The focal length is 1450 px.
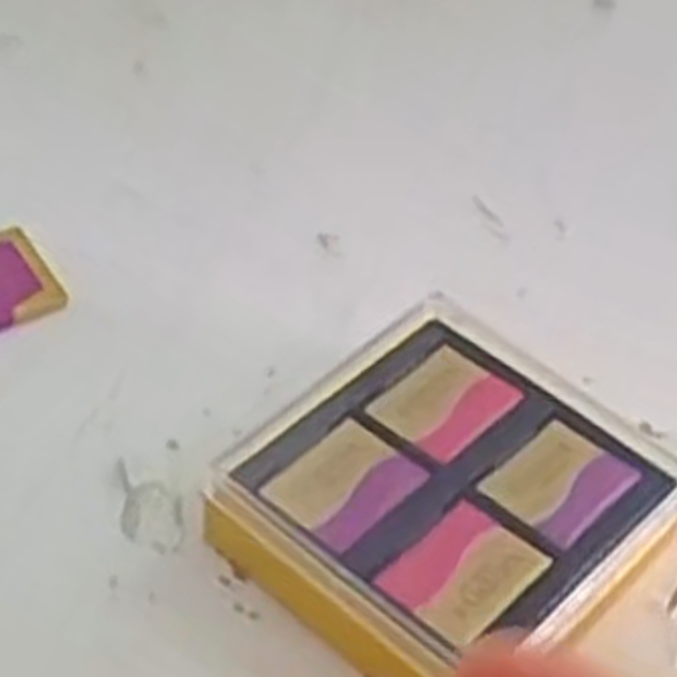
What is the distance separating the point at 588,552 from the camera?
0.39 m

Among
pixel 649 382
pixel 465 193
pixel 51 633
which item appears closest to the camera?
pixel 51 633

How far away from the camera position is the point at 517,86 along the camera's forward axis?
0.58m

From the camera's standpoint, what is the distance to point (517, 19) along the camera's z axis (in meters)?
0.62

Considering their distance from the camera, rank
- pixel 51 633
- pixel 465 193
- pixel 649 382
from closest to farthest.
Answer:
pixel 51 633
pixel 649 382
pixel 465 193

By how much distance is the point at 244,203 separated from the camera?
524 millimetres

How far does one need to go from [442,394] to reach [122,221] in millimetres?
149

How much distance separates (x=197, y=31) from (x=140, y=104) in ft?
0.16

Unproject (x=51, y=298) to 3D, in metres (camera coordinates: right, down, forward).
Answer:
(-0.095, -0.013, 0.478)

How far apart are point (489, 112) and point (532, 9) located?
0.08 m

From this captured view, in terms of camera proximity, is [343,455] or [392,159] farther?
[392,159]

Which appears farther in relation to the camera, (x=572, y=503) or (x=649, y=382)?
(x=649, y=382)

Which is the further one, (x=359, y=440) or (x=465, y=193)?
(x=465, y=193)

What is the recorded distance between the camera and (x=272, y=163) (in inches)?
21.13

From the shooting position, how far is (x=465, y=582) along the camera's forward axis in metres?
0.38

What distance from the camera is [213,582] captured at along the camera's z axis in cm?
40.8

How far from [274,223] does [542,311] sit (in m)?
0.10

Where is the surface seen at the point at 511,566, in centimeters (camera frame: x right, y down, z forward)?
(4.6, 6.0, 38.3)

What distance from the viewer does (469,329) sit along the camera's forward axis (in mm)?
446

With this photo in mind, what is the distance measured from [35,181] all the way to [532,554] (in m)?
0.24

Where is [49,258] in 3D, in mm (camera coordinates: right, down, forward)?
(-99, -27, 493)

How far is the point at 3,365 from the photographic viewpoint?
456mm

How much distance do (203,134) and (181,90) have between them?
2.7 cm
